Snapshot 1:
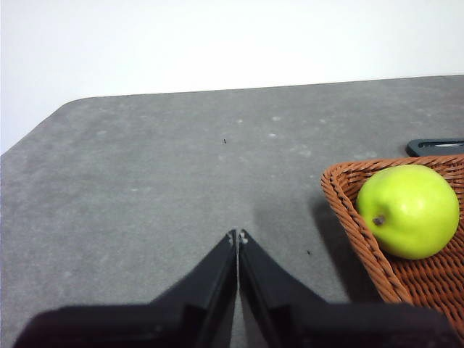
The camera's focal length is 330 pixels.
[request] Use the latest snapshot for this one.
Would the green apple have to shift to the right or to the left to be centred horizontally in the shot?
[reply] Left
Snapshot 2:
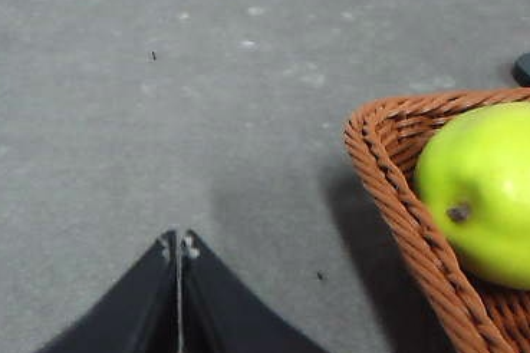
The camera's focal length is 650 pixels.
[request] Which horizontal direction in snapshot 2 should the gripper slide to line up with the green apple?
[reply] Right
